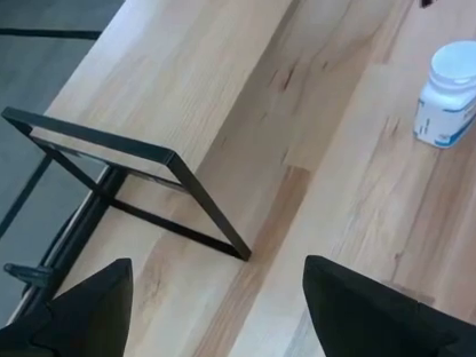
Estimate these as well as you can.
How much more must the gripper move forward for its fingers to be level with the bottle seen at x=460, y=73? 20.2 centimeters
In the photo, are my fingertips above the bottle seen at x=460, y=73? no
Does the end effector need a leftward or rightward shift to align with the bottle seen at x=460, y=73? right
